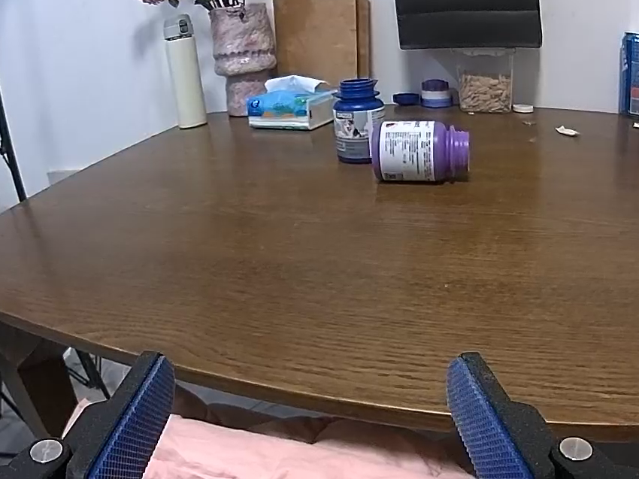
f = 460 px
1. In the real world, how wide is the purple bottle at (407, 148) (cm)? Just the number.
6.2
2. Tell me the distance from the camera to the blue bottle at (357, 101). In cm, please. Just the number.
53.4
3. Where along the depth axis is the brown bag at (324, 19), counting from the camera (cm)? Just the number.
83.3
4. Work out how far the purple bottle at (407, 148) is from the brown bag at (324, 19). In cm, please. Just the number.
51.0
5. Can you estimate how long the purple bottle at (407, 148) is (cm)? Just the number.
10.1
